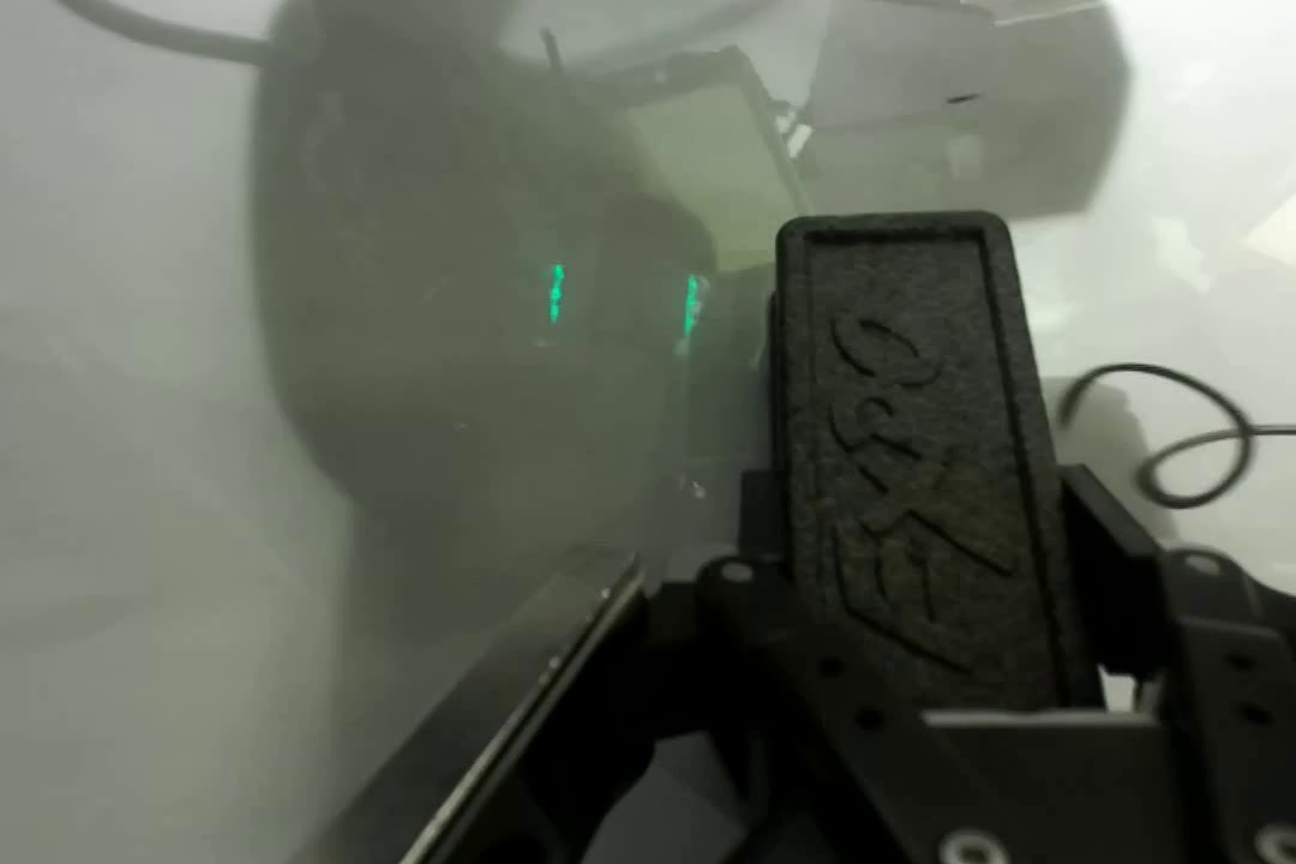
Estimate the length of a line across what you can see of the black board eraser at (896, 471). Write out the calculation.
Real span ≈ 5.0 cm
Endpoints: (781, 492), (1051, 443)
Span in pixels = √((1051 - 781)² + (492 - 443)²) = 274 px
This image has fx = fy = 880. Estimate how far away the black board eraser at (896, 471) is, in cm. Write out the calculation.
Distance from the camera = focal length · real span / span in pixels = 880 · 5.0 / 274 = 16.1 cm
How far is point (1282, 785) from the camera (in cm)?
7.6
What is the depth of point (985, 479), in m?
0.155
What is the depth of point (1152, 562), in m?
0.123
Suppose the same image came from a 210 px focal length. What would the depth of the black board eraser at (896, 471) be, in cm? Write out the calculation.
Distance from the camera = focal length · real span / span in pixels = 210 · 5.0 / 274 = 3.8 cm
